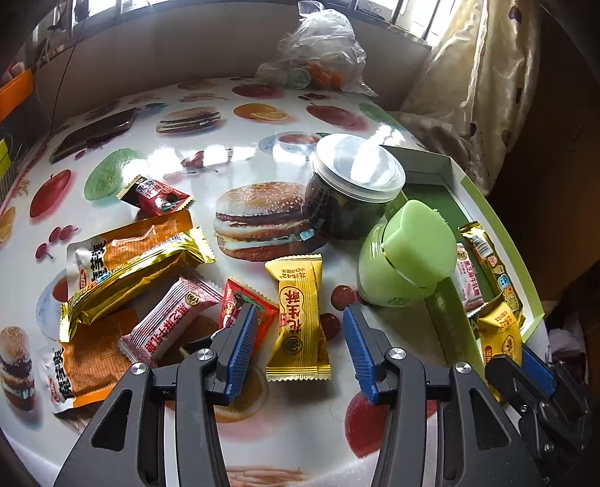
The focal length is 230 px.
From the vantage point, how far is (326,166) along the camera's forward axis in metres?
0.140

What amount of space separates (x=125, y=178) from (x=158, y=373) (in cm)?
21.2

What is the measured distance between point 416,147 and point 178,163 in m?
0.346

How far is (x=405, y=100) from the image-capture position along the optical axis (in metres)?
0.541

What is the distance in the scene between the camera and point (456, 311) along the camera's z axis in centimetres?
13.2

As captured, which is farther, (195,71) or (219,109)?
(195,71)

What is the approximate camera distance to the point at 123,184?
178 millimetres

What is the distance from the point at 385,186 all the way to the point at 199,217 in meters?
0.141

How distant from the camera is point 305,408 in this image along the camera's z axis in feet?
0.376

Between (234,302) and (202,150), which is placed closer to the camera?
(234,302)

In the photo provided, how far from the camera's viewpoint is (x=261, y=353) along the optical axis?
12.9 centimetres

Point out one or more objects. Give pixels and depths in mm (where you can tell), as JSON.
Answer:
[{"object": "yellow peanut candy packet", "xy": [298, 318], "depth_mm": 125}, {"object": "gold bar", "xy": [131, 277], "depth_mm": 113}, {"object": "clear plastic bag", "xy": [323, 53]}, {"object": "pink-white packet", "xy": [171, 322], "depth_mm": 110}, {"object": "green-capped jar", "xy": [405, 255], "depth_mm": 112}, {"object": "dark phone", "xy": [94, 135]}]

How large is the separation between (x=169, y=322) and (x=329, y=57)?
1.533 feet

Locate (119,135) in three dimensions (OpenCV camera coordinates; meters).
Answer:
(-0.256, -0.166, 0.223)

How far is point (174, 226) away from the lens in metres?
0.156

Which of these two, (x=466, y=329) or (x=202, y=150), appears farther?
(x=202, y=150)

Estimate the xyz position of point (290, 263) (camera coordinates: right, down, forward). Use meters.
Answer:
(-0.005, 0.008, 0.150)

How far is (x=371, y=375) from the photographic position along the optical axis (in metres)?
0.070
